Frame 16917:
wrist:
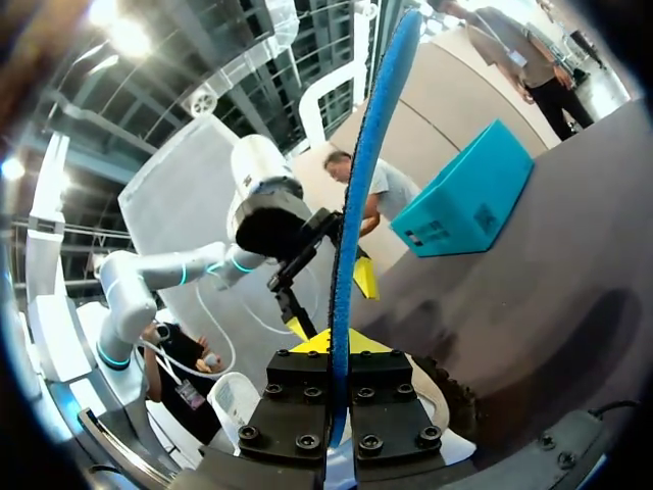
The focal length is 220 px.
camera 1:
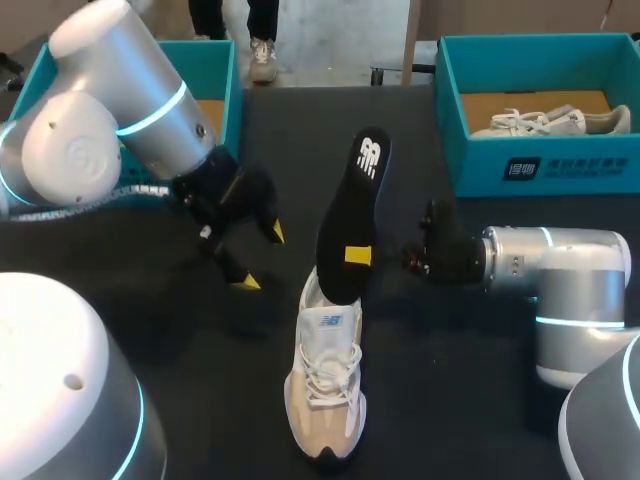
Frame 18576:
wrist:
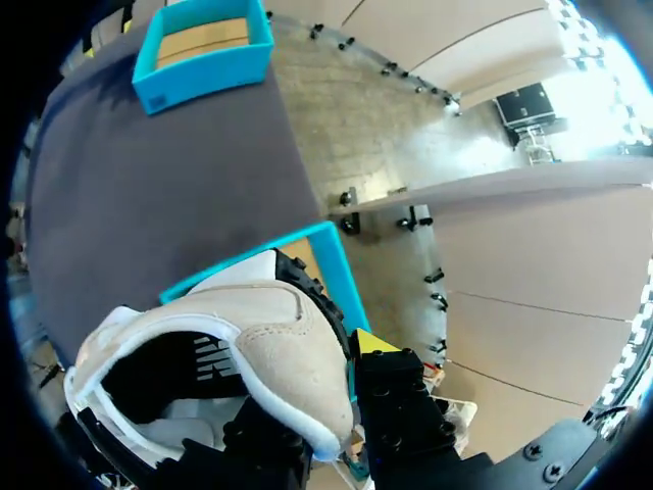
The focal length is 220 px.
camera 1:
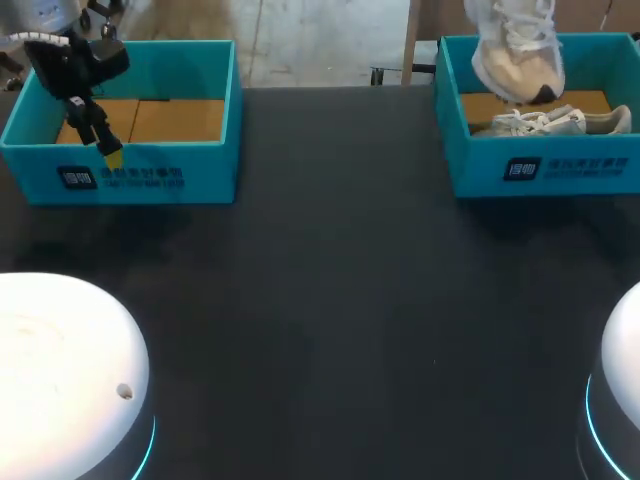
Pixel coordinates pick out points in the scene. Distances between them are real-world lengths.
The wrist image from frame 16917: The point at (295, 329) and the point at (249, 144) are 33.4 centimeters apart.
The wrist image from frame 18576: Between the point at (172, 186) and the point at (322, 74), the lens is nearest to the point at (172, 186).
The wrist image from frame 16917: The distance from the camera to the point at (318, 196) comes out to 168.5 centimeters.
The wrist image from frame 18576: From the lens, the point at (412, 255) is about 169.1 centimeters away.
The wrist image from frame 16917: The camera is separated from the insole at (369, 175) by 6.2 centimeters.
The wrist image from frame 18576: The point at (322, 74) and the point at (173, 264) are 168.5 centimeters apart.
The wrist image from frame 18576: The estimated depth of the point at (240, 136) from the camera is 38.9 centimeters.
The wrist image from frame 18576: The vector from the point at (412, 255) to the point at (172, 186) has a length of 166.1 centimeters.
